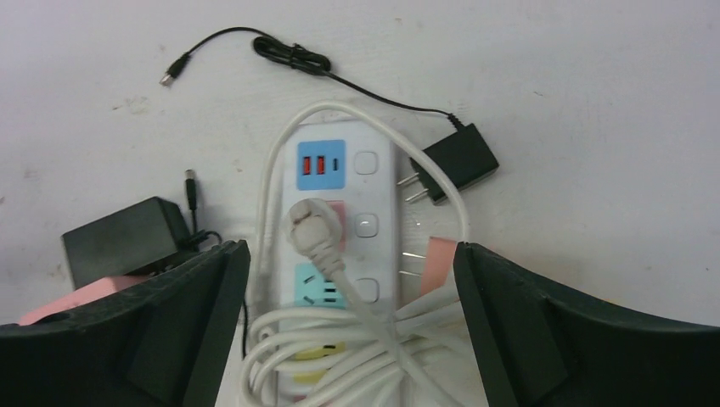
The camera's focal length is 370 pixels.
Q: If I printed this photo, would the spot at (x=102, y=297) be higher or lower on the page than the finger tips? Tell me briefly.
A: The spot at (x=102, y=297) is lower in the photo.
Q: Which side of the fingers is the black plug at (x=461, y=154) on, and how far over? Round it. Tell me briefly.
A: Around 3 inches right.
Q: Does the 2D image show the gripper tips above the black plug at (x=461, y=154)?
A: No.
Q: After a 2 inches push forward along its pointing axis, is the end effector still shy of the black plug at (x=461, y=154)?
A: Yes.
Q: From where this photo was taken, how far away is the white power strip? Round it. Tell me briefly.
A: Looks like 10 inches.
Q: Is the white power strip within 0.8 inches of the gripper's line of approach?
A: No.
